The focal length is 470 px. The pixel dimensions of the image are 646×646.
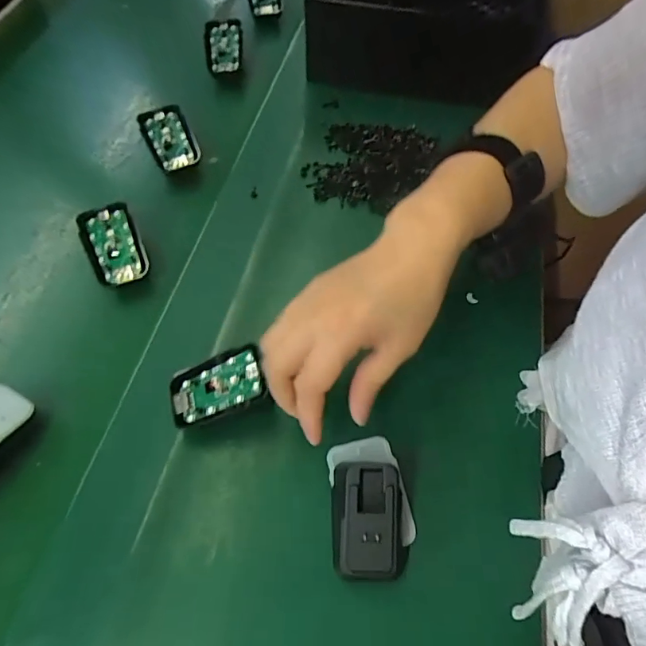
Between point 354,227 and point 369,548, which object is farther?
point 354,227

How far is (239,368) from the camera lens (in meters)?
0.314

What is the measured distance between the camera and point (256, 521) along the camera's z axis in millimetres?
315

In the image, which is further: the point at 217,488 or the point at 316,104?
the point at 316,104

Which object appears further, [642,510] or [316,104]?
[316,104]

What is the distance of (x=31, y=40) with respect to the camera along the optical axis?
72.7 centimetres

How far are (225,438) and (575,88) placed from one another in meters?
0.323

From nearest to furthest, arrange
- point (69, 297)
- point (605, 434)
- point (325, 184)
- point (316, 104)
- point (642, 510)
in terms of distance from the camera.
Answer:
point (642, 510), point (605, 434), point (69, 297), point (325, 184), point (316, 104)

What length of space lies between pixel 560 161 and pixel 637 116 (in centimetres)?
7.7

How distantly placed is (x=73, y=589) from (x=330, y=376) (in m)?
0.201

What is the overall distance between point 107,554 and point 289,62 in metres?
0.503

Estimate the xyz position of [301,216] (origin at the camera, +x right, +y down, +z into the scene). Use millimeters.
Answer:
(-20, -99, 438)

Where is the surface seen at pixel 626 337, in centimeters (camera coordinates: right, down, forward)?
(12.7, 0.6, 19.6)

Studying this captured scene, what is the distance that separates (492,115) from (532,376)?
0.624ft

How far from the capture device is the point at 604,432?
200mm

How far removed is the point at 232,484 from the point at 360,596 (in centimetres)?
11.0

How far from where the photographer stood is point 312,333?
26.7cm

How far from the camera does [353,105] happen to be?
20.40 inches

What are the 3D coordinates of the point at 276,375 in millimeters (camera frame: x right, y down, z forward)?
(-28, 32, 284)

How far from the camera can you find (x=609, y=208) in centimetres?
32.1

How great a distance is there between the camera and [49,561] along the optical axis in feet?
0.940

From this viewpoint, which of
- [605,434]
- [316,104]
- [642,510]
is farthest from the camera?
[316,104]

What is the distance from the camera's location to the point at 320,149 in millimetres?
468
